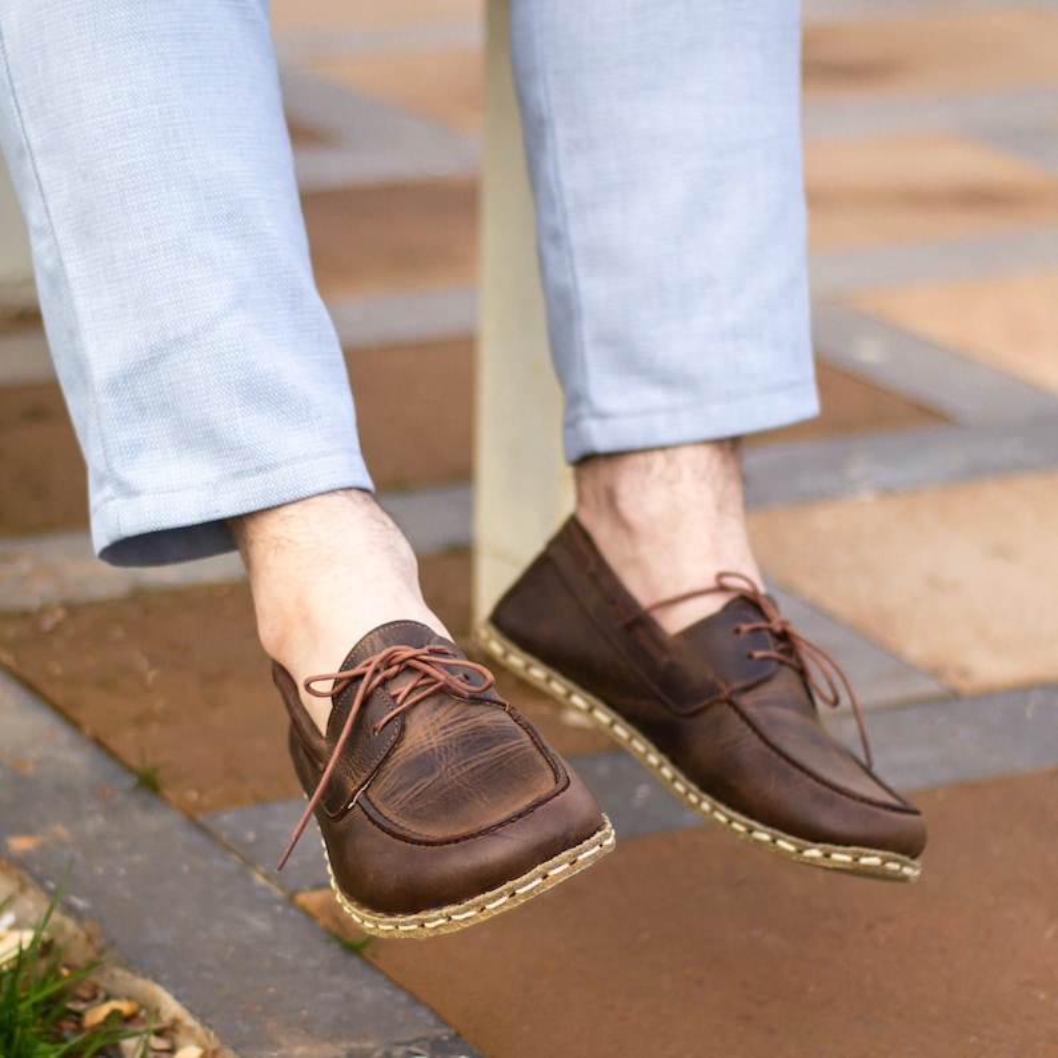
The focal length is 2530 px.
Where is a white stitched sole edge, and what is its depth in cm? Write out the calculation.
Position in the image: (684, 786)
Opposite edges: (476, 634), (912, 878)
Apparent size = sqrt((912 - 476)^2 + (878 - 634)^2) = 500 px
Real size ≈ 28.4 cm
Depth = focal length * real size / apparent size = 2530 * 28.4 / 500 = 143.7 cm
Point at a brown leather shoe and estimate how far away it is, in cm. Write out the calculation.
Position in the image: (706, 710)
Opposite edges: (523, 578), (918, 866)
Apparent size = sqrt((918 - 523)^2 + (866 - 578)^2) = 489 px
Real size ≈ 28.0 cm
Depth = focal length * real size / apparent size = 2530 * 28.0 / 489 = 144.9 cm
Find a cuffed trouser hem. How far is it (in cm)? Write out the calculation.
Position in the image: (209, 512)
Opposite edges: (95, 546), (364, 467)
Apparent size = sqrt((364 - 95)^2 + (546 - 467)^2) = 280 px
Real size ≈ 14.7 cm
Depth = focal length * real size / apparent size = 2530 * 14.7 / 280 = 132.8 cm
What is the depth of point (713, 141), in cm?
145.3
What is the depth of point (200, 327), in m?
1.309
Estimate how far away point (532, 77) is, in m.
1.475
